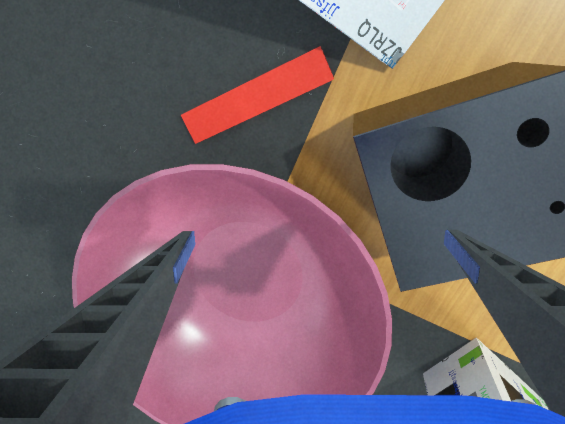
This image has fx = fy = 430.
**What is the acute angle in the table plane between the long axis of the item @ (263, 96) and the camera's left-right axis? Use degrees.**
25°

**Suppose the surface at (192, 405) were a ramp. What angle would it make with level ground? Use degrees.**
63°

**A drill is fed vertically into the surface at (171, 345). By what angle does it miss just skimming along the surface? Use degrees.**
40°

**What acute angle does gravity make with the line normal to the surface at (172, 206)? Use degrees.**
47°

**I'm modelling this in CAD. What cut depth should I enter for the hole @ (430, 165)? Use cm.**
4.0 cm

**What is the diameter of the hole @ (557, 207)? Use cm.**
0.6 cm

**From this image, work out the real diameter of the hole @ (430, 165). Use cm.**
3.4 cm

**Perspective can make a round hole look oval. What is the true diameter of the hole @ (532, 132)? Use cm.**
1.3 cm

